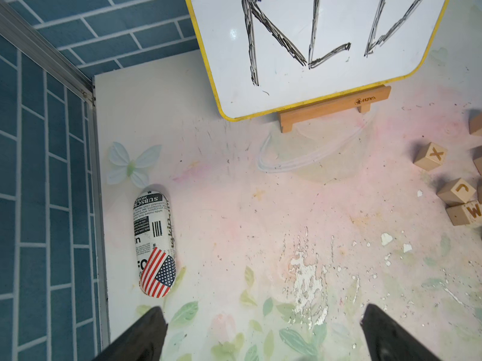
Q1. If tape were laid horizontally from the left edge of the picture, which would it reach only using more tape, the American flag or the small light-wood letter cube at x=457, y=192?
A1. the small light-wood letter cube

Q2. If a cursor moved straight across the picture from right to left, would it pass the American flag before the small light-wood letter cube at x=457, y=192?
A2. no

